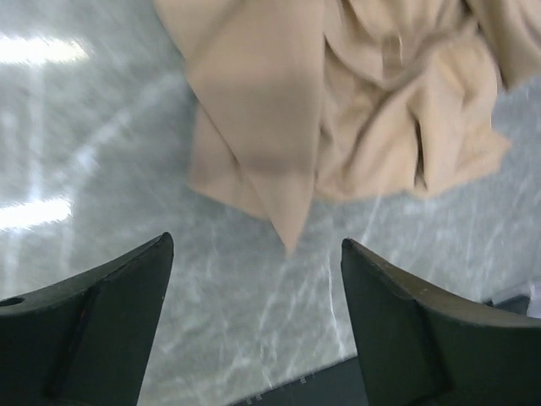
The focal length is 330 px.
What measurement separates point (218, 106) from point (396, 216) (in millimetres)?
218

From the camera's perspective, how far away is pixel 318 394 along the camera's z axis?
380 mm

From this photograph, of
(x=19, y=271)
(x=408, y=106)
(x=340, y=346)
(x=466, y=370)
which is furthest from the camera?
(x=340, y=346)

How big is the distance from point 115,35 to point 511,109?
1.315ft

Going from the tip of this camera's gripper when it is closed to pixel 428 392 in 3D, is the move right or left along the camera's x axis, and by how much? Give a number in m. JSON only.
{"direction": "right", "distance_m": 0.041}

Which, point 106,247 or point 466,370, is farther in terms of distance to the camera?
point 106,247

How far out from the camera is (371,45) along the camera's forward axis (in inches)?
9.39

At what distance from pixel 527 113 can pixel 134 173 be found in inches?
16.81

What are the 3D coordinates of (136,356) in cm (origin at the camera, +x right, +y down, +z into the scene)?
(-4.5, 5.1, 11.0)

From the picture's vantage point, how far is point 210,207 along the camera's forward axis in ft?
0.848

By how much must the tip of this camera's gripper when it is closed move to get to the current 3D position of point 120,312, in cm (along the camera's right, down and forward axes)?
(-3.9, 1.4, -5.1)

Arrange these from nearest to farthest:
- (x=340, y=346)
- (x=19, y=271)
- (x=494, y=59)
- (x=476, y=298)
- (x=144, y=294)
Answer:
(x=144, y=294) < (x=19, y=271) < (x=494, y=59) < (x=340, y=346) < (x=476, y=298)

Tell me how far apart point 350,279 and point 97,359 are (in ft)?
0.299

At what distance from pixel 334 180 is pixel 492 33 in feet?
0.580

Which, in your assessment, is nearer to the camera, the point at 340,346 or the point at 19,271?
the point at 19,271

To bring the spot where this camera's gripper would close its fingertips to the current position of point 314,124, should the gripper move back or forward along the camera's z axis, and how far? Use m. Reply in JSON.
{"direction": "forward", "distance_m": 0.064}

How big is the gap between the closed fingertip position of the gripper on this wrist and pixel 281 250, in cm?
15.2

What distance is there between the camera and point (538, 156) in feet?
1.357

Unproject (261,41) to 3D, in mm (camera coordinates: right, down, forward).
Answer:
(-5, -103, 207)

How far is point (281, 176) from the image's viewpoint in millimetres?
239

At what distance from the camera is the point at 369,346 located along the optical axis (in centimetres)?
10.6

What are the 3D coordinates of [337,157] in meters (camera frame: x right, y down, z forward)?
(0.050, -0.035, 0.242)

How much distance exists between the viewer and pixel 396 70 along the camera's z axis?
0.798 ft

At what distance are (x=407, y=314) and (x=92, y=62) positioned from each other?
0.709 feet

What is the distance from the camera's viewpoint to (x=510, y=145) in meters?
0.379

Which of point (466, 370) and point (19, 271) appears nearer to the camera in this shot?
point (466, 370)

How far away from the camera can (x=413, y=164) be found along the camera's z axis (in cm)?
26.7
